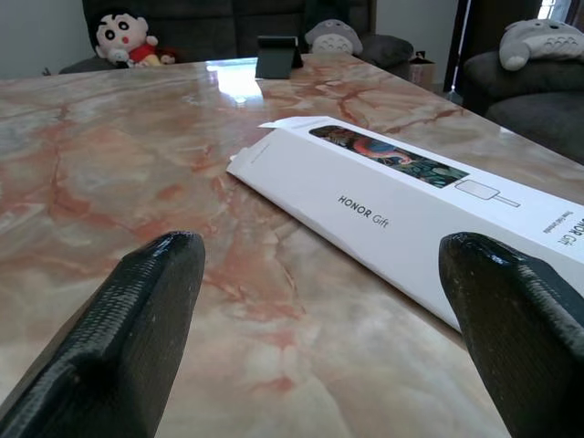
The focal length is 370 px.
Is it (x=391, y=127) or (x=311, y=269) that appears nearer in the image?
(x=311, y=269)

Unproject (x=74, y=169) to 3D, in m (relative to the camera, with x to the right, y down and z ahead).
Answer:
(-0.209, -0.047, 0.343)

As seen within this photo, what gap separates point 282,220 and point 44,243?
16.1 cm

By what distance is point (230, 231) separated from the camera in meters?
0.246

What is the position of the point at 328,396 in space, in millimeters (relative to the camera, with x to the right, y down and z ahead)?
(13, 71, 147)

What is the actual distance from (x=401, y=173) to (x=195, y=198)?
0.154 m

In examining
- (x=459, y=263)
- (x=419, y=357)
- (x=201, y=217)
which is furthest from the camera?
(x=201, y=217)

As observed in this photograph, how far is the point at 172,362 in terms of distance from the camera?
3.05 inches

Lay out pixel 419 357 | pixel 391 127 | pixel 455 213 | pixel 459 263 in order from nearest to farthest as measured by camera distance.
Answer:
pixel 459 263 < pixel 419 357 < pixel 455 213 < pixel 391 127

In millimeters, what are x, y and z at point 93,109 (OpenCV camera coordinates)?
(-287, -156, 516)

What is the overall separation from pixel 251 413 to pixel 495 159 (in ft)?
0.996

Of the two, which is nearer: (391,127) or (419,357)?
(419,357)

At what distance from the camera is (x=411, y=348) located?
0.534 feet

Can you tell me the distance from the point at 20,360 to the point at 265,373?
4.45 inches

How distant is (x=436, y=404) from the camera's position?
141mm

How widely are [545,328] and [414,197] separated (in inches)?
6.20

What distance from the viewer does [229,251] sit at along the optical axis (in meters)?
0.228

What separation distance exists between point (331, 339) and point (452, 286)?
0.281 feet

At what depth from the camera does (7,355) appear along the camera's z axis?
0.170 m

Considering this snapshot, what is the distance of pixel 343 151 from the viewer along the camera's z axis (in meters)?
0.265

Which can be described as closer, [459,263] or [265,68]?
[459,263]

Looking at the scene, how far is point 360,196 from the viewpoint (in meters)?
0.230

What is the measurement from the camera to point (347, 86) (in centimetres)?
57.8
